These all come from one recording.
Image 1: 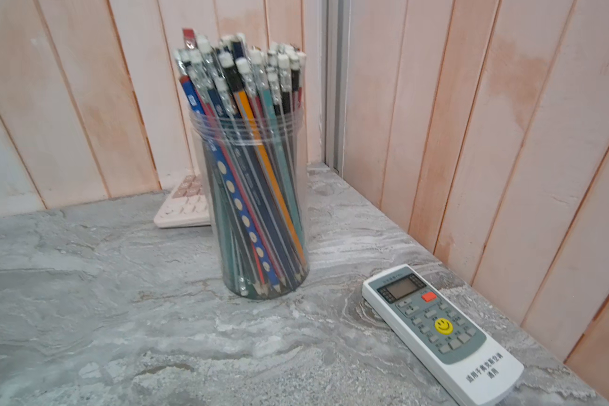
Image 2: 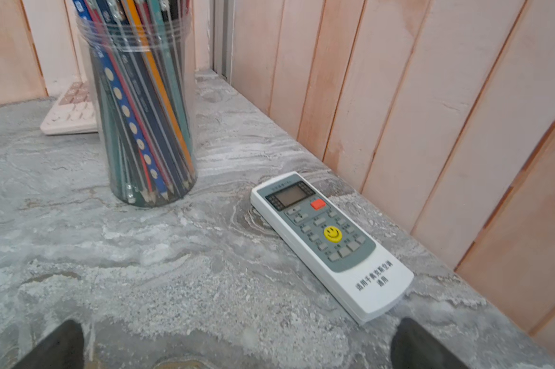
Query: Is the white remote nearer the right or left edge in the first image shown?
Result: Right
